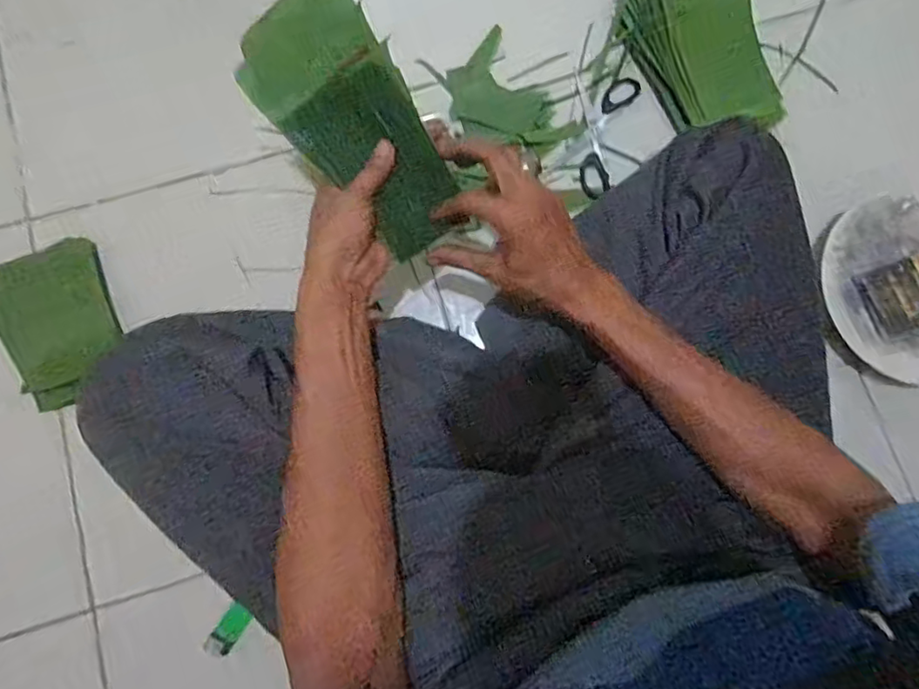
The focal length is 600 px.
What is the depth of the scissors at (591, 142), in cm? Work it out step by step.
Edge pixels: (637, 79), (553, 178)
Actual size across the view: about 14.5 cm
Size in the image = sqrt((637 - 553)^2 + (178 - 79)^2) = 130 px
Distance from the camera = focal length * actual size / size in the image = 600 * 14.5 / 130 = 66.9 cm
